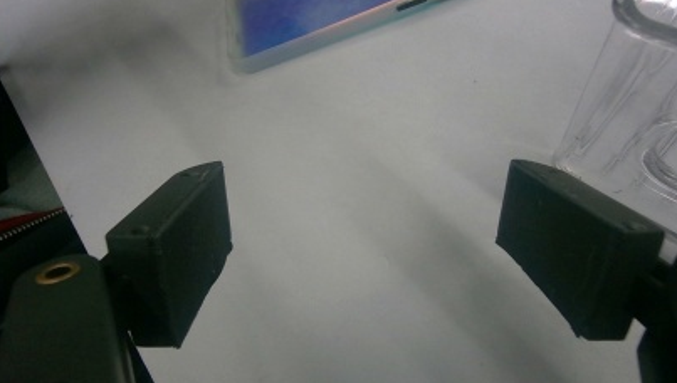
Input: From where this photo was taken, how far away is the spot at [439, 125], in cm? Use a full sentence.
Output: Seen from the camera, the spot at [439, 125] lies at a depth of 15.8 cm.
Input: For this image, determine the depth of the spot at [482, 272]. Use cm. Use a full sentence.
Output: Measured from the camera, the spot at [482, 272] is 13.0 cm away.
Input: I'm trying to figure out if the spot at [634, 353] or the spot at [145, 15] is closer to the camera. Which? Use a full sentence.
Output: Measured from the camera, the closer of the spot at [634, 353] and the spot at [145, 15] is the spot at [634, 353].
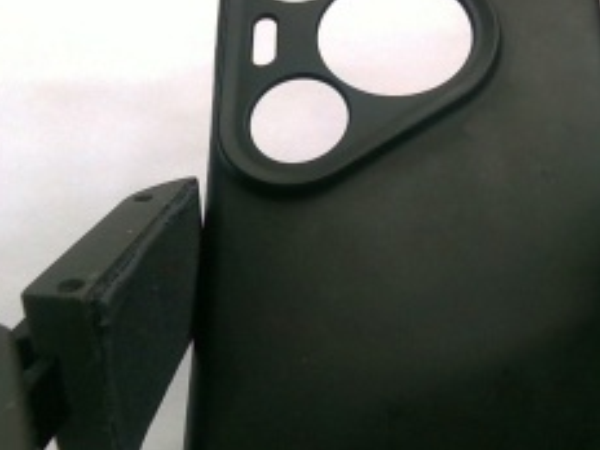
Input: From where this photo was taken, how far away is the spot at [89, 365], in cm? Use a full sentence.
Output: Seen from the camera, the spot at [89, 365] lies at a depth of 6.8 cm.
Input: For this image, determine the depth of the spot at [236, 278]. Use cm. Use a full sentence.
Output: Measured from the camera, the spot at [236, 278] is 9.3 cm away.
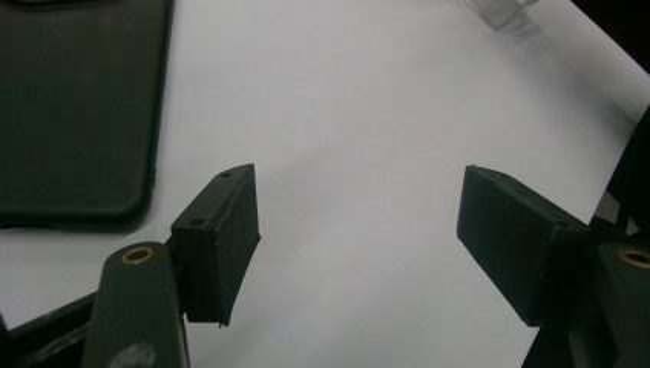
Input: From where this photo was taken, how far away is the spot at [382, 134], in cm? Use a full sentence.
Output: Seen from the camera, the spot at [382, 134] lies at a depth of 21.3 cm.
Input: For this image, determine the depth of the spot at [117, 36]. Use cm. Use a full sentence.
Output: Measured from the camera, the spot at [117, 36] is 16.1 cm away.
